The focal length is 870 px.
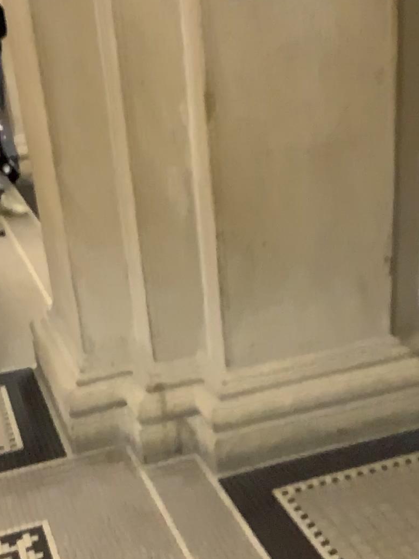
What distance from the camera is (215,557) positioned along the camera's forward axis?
2.20 m

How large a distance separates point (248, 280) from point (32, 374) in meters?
1.15

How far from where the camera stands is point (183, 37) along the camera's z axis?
229 cm

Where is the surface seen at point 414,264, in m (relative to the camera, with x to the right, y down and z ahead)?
(0.66, -0.05, 2.86)

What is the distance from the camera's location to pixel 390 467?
252 centimetres

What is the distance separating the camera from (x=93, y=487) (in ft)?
8.29

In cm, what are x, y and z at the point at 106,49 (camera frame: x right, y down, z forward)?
(-28, -61, 238)

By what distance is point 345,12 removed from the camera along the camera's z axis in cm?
233

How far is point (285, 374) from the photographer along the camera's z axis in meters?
2.60

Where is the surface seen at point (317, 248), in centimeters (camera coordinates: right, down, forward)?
(31, -9, 253)

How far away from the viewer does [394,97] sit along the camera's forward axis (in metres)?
2.50

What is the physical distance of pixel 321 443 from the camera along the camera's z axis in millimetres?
2634

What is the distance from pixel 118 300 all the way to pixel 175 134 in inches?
21.3

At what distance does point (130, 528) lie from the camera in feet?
7.65
